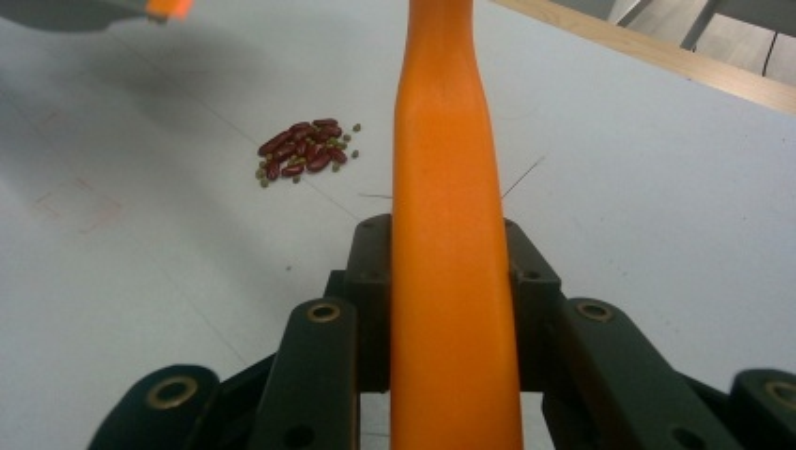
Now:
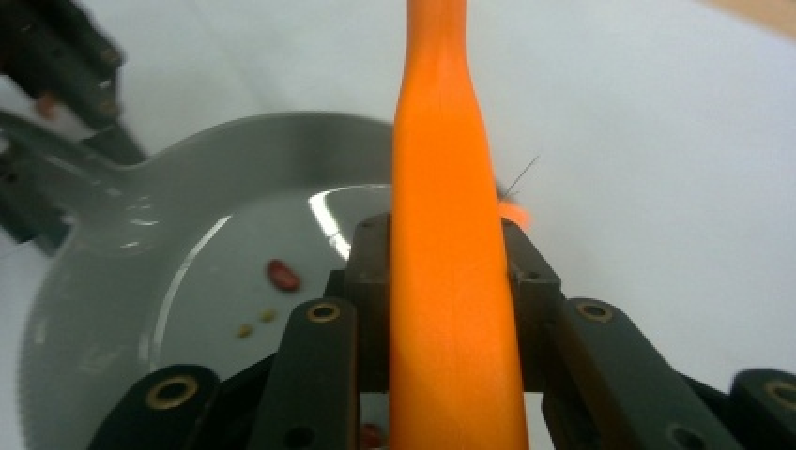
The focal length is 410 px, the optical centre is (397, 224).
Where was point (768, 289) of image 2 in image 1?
hidden
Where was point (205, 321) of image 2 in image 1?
[87, 147]
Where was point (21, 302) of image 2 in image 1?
out of view
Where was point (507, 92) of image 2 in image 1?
[298, 24]
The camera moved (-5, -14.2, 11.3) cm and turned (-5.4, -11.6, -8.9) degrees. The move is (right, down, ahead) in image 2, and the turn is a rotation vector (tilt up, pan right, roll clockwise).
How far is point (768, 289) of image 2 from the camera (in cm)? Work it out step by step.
Match in image 1: hidden, so can't triangulate
Depth ~ 17.3 cm
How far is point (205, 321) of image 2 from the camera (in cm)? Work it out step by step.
Match in image 1: (87, 147)
Lens distortion: small
With the camera's turn undone = (87, 147) rotated by (5.4, 11.6, 8.9) degrees = (212, 80)
Disparity in y = 80 - 321 = -241 px
Pixels from centre = 80 - 224 = -144 px
Depth = (focal length * move down - pixels from centre * move ahead) / disparity = (410 * (-14.2) - (-144) * 11.3) / (-241) = (-5822 - (-1627.2)) / (-241) = -4194.8 / (-241) = 17.4 cm
